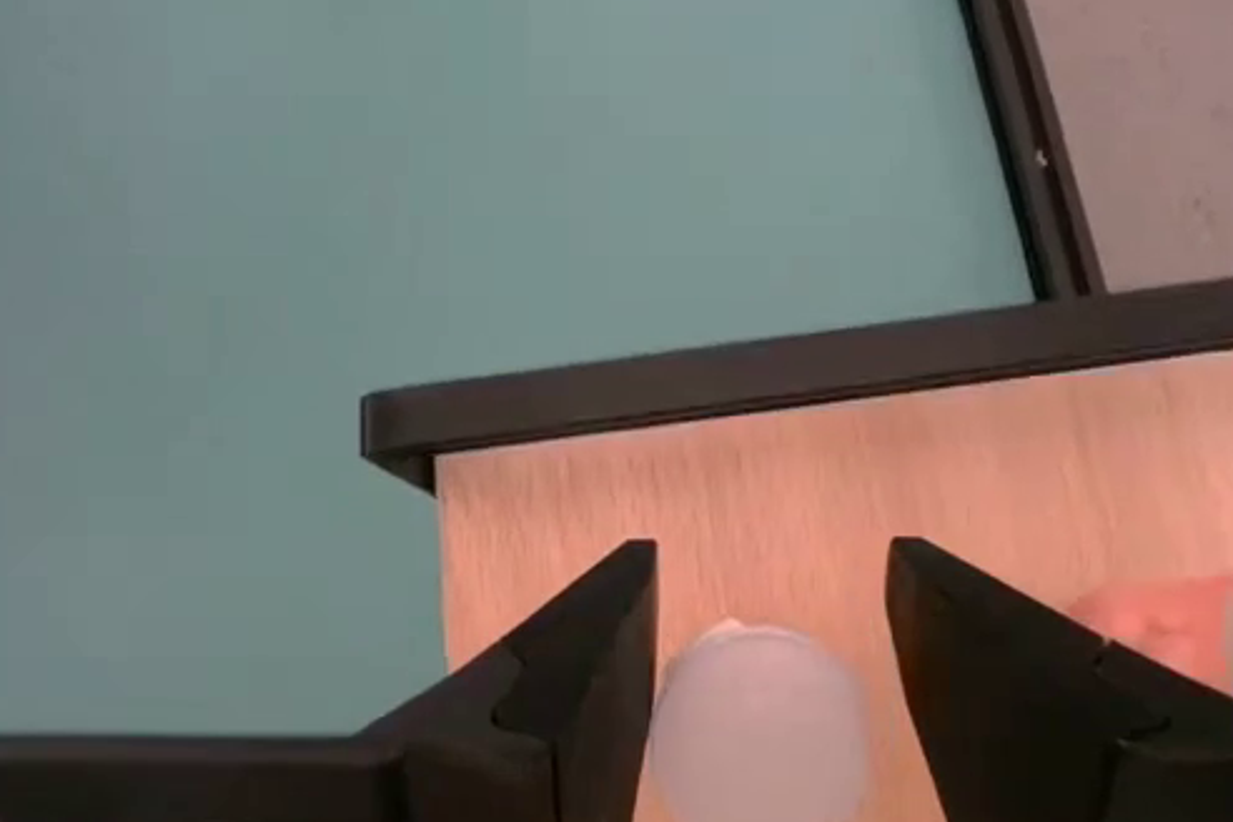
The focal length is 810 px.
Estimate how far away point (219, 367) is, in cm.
33.3
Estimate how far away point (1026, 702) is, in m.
0.070
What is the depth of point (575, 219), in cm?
34.5
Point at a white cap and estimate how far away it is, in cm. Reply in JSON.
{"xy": [758, 728], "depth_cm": 8.5}
